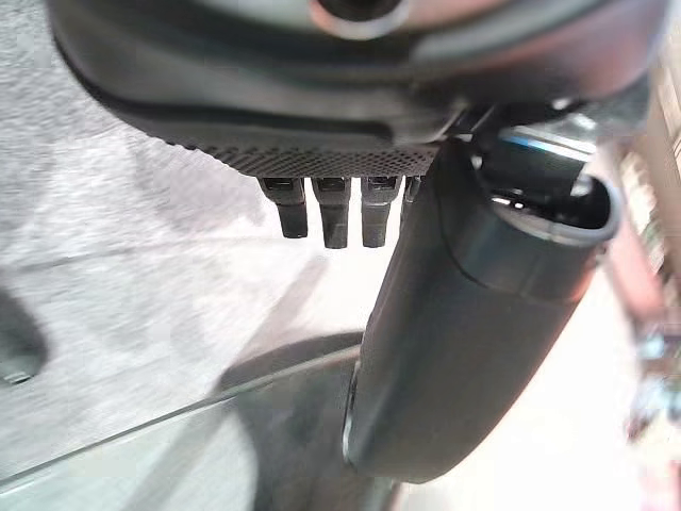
Query: What is the distance between the camera and the surface at (x=158, y=266)?
Result: That's 438 millimetres.
Query: Can you tell how much farther the camera is from the surface at (x=21, y=356) than from the surface at (x=485, y=342)?
Result: 278 millimetres behind.
Query: So how far is the surface at (x=485, y=342) from the surface at (x=356, y=262)?
Result: roughly 601 millimetres
Query: In three-dimensional space, how far apart are the surface at (x=133, y=389) and the surface at (x=138, y=482)?
Result: I get 337 millimetres.
